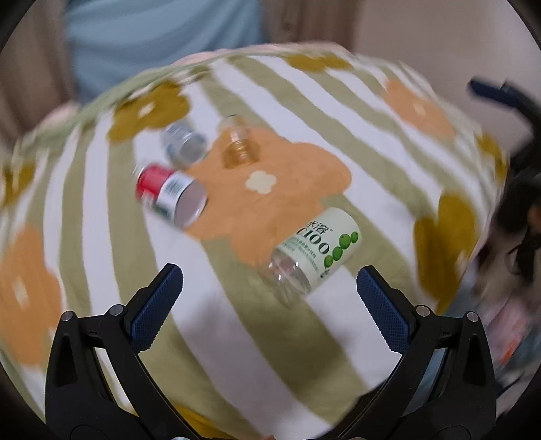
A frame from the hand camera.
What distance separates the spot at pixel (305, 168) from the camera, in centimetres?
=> 33.1 centimetres.
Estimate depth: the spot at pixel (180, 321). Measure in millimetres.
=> 198 millimetres.
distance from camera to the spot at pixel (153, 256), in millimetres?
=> 245 millimetres.
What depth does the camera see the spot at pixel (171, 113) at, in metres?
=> 0.433 metres.
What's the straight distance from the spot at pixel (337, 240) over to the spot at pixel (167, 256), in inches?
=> 8.3 inches.
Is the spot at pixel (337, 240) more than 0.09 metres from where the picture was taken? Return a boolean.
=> True
